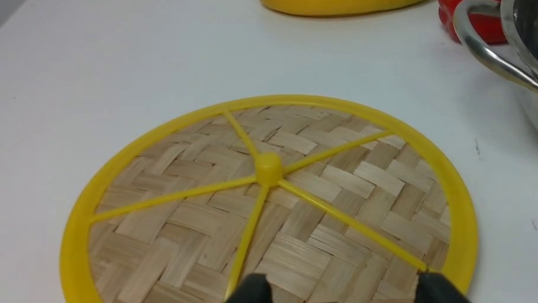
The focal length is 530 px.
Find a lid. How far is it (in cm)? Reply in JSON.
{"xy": [280, 186], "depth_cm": 28.3}
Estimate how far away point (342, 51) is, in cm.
44.5
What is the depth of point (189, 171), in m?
0.301
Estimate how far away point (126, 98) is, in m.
0.397
